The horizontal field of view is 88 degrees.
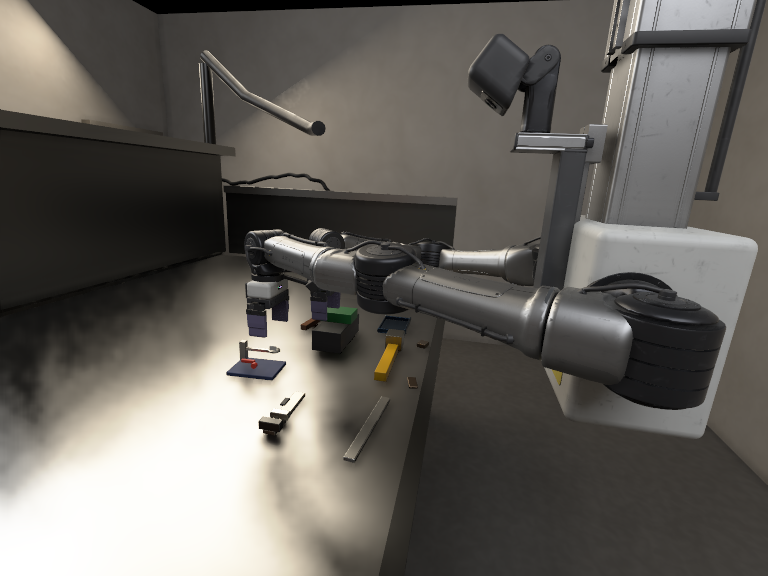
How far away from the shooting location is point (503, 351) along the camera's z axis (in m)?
3.311

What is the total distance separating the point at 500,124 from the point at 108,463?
10.252 ft

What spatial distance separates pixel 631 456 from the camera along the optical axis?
2067mm

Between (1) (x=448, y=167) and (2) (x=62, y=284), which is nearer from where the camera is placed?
(2) (x=62, y=284)

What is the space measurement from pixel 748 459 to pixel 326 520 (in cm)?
250.9

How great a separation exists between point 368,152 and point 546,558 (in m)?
2.878

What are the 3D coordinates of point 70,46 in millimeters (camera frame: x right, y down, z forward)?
(-2105, -1621, 2654)

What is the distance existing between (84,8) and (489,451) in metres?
3.868

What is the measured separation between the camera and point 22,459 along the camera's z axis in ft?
2.175

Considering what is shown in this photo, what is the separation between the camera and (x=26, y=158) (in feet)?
4.381

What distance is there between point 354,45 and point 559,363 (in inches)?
131.30

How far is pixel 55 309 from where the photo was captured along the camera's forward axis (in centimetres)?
136.2

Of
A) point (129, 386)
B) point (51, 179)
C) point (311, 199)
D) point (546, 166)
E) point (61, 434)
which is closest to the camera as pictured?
point (61, 434)

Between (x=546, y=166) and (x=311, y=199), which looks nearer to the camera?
(x=311, y=199)

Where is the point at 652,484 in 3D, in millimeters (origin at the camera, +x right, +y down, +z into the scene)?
(1273, 932, 1875)

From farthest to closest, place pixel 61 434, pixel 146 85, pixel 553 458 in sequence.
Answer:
1. pixel 146 85
2. pixel 553 458
3. pixel 61 434

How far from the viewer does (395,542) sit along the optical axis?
52.9 cm

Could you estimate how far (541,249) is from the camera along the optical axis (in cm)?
65.3

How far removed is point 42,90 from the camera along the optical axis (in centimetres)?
250.9

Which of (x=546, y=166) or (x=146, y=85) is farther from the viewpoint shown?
(x=146, y=85)

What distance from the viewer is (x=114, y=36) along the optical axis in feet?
9.729

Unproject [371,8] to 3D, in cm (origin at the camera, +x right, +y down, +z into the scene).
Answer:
(-9.5, -212.1, 300.1)

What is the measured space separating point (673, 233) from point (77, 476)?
93.0 cm
